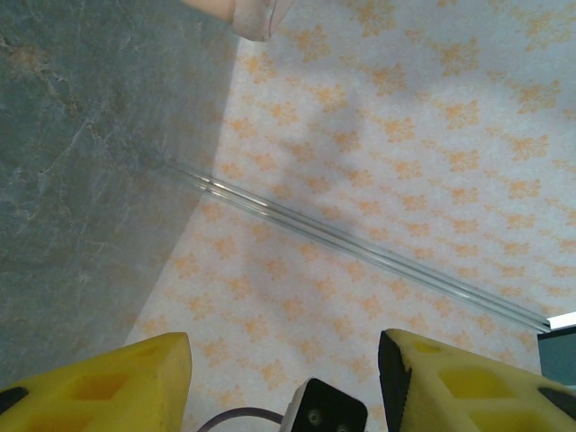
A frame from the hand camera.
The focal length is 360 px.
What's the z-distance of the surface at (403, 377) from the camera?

It's about 7.3 cm away.

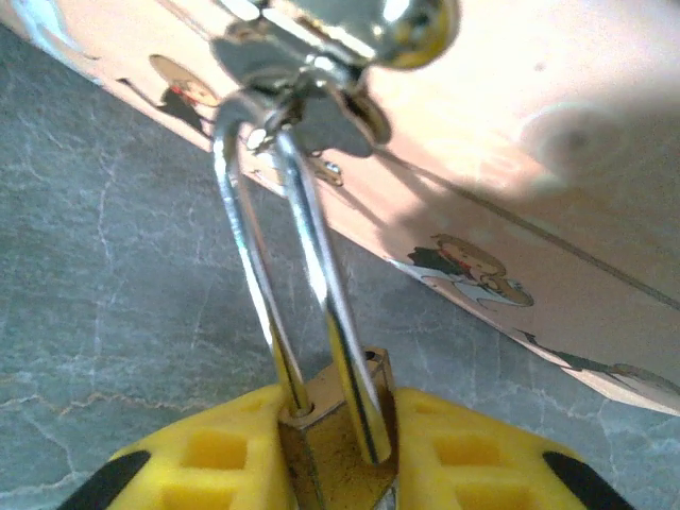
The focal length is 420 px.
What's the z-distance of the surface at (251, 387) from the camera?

It's about 9.7 cm away.

